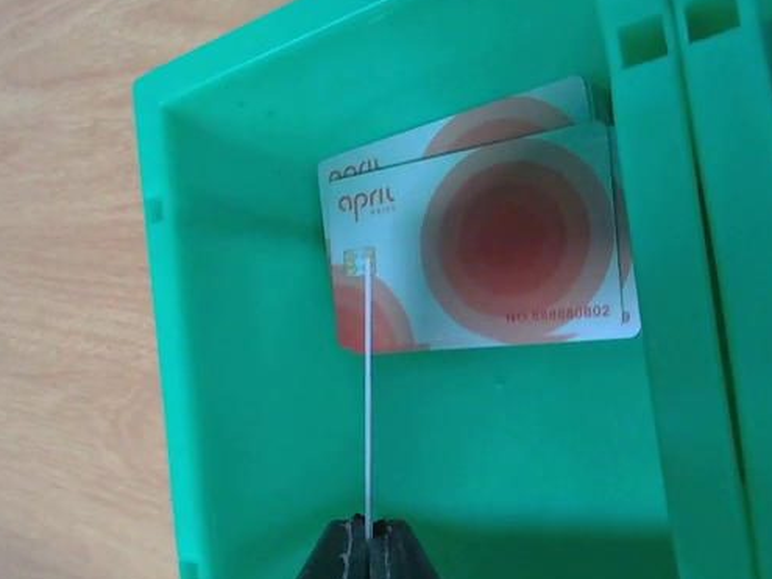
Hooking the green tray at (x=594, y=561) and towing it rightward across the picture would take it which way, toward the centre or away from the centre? Away from the centre
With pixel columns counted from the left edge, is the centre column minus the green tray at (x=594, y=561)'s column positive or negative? Negative
